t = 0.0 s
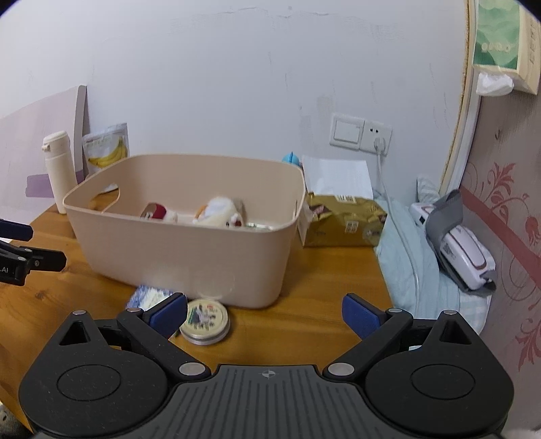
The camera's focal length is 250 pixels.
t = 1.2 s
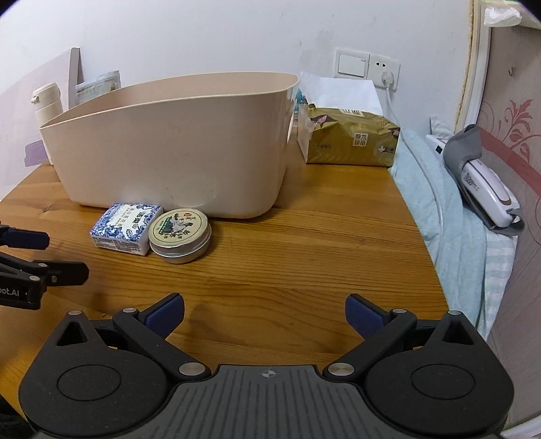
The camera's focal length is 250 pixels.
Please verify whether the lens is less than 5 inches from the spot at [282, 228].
no
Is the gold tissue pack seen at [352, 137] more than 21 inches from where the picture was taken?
no
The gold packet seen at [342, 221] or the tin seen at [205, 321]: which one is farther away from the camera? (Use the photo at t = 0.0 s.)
the gold packet
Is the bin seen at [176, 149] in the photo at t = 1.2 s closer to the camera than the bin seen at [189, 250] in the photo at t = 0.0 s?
yes
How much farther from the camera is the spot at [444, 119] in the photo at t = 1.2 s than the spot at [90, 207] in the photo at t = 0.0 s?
3.5 inches
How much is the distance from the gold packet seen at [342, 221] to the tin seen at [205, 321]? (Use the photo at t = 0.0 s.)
9.5 inches
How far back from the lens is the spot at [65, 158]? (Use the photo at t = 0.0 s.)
14.8 inches
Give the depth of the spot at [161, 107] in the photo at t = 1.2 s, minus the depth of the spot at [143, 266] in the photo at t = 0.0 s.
-3.8 inches
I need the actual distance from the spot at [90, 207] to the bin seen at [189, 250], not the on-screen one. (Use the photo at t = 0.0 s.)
15.9 inches
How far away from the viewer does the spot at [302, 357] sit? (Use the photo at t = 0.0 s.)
9.3 inches
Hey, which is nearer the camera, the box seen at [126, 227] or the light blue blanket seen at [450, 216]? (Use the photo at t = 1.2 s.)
the box
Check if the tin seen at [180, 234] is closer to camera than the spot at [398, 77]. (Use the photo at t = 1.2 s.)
yes
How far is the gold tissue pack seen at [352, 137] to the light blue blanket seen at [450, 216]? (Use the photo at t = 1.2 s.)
7.9 inches
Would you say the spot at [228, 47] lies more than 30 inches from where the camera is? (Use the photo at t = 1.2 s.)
no
